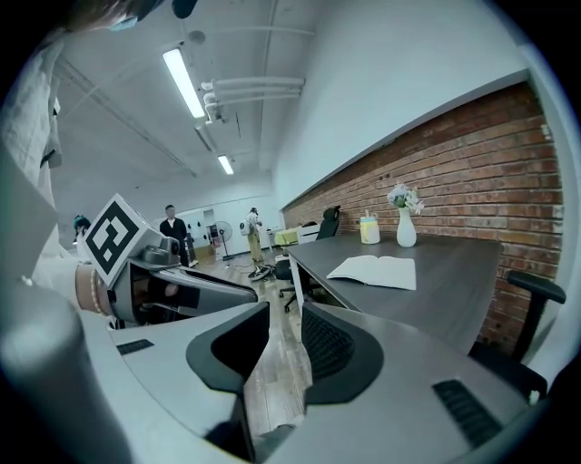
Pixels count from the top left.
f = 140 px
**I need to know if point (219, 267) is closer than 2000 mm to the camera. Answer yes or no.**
No.

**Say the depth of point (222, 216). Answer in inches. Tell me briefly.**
The z-distance from the camera to point (222, 216) is 190.4 in.

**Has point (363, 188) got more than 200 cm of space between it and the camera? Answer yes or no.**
No.

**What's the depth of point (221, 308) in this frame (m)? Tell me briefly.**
The depth of point (221, 308) is 0.113 m.

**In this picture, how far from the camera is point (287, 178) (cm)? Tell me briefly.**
In this image, the depth of point (287, 178) is roughly 313.4 cm.

